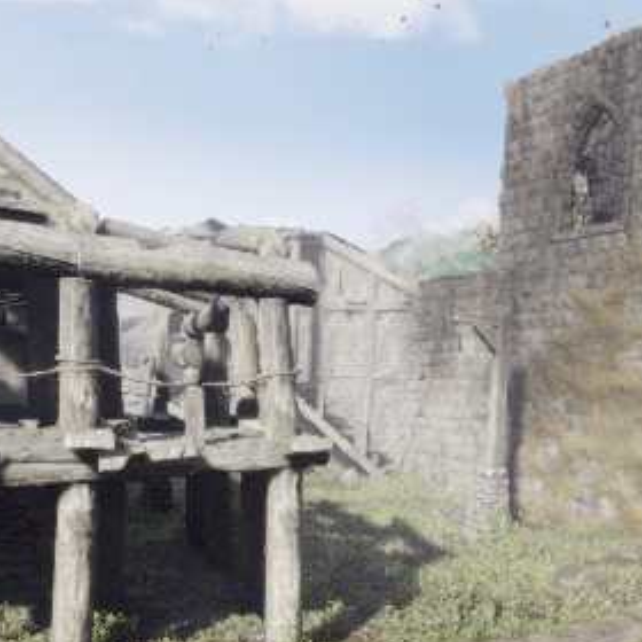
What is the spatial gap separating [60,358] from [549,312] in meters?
12.9

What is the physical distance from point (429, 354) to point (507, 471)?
592 cm

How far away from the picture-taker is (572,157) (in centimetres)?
1812

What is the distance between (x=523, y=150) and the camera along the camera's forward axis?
63.6ft

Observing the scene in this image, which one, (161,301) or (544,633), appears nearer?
(544,633)

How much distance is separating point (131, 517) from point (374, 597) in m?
8.39

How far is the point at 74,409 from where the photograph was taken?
27.1ft

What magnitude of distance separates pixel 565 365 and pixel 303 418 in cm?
1587

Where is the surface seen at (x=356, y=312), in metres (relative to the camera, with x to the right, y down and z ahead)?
(1.56, -0.21, 31.21)

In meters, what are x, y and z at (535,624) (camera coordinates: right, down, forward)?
(2.88, 4.08, 9.33)

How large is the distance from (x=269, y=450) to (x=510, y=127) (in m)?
14.1

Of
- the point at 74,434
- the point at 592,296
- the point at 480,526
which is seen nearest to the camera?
the point at 74,434

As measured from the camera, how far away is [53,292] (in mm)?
10592

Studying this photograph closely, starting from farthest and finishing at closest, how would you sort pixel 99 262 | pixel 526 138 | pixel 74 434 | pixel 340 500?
pixel 340 500 → pixel 526 138 → pixel 99 262 → pixel 74 434

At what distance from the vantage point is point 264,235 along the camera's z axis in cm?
971

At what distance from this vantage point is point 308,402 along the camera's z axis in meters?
31.4

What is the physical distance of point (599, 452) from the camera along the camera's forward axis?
16.2 meters

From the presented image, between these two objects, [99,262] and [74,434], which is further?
[99,262]

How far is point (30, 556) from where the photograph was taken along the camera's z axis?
985cm

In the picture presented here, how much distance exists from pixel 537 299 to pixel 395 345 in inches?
481

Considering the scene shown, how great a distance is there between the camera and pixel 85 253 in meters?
8.67

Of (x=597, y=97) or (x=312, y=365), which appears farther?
(x=312, y=365)

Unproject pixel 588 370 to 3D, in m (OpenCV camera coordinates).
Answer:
(6.20, 1.19, 16.73)
